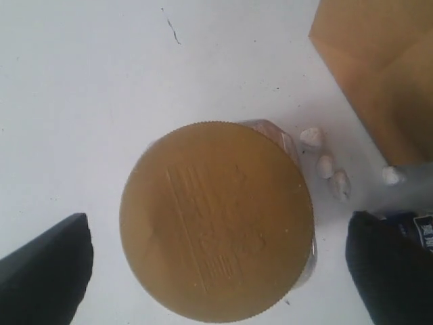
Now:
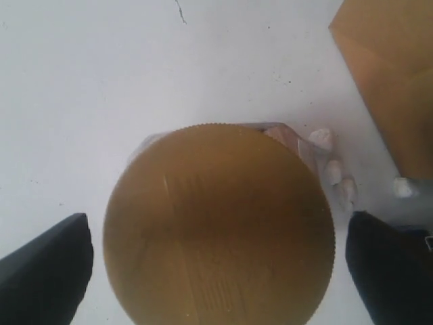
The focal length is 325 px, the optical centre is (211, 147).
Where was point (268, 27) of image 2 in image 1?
[255, 41]
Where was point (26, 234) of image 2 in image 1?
hidden
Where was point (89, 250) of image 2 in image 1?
on the gripper
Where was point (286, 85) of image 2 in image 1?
[275, 91]
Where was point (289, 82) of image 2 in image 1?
[278, 88]
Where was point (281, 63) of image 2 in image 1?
[268, 72]
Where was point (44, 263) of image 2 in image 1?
on the gripper
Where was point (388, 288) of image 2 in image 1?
on the gripper
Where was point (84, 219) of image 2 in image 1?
on the gripper
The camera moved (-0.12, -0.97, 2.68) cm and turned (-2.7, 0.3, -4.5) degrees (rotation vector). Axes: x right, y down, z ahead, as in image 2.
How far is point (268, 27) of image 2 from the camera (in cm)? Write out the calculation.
Same point in image 1: (255, 41)
Lens distortion: small
With the camera's turn undone = (255, 41) rotated by (2.7, -0.3, 4.5) degrees = (263, 28)
Parallax in x = 263 - 268 = -5 px, too small to triangulate
Depth by eye: about 32.1 cm
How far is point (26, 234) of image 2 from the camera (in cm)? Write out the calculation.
Same point in image 1: hidden, so can't triangulate
Depth by eye: about 26.9 cm
